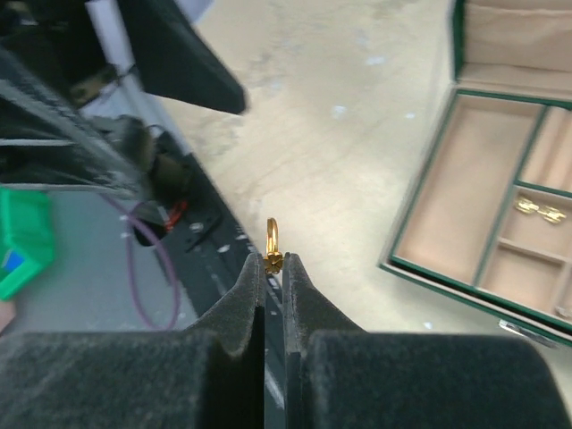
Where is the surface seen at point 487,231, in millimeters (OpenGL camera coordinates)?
(156, -13, -303)

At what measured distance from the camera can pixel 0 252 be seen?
0.69m

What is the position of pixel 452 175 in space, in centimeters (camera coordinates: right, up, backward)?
(14.0, 3.3, -33.0)

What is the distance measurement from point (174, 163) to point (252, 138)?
114 millimetres

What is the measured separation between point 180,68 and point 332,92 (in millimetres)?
294

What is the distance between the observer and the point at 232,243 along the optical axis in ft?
1.57

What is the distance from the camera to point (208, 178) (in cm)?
53.2

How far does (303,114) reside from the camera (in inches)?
18.86

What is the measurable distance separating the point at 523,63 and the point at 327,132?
206 millimetres

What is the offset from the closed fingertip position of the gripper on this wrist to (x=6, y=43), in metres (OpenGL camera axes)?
(-0.116, 0.092, -0.015)

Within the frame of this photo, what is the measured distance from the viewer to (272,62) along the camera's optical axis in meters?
0.53

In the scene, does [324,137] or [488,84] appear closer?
[488,84]

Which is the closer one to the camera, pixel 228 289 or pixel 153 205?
pixel 228 289

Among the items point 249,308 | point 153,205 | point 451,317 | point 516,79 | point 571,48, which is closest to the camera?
point 249,308

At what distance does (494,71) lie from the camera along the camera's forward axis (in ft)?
1.03

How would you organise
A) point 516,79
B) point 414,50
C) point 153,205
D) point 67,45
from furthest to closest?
point 153,205, point 414,50, point 516,79, point 67,45

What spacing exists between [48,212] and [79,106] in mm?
589

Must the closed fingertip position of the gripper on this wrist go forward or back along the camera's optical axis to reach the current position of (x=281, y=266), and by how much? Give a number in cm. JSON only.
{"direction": "back", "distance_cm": 2.0}

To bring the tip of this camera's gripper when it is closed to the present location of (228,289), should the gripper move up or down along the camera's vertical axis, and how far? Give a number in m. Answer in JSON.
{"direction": "down", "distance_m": 0.071}

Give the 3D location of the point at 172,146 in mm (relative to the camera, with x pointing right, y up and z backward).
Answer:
(-170, 102, -581)

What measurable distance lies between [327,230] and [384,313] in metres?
0.11

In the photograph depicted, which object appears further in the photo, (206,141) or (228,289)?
(206,141)

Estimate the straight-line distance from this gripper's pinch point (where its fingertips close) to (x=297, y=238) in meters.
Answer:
0.29

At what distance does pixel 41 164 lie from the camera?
6.69 inches

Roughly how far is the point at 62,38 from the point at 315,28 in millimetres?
377

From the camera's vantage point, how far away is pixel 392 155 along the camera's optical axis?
40.6 cm

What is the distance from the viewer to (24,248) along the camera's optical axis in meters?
0.61
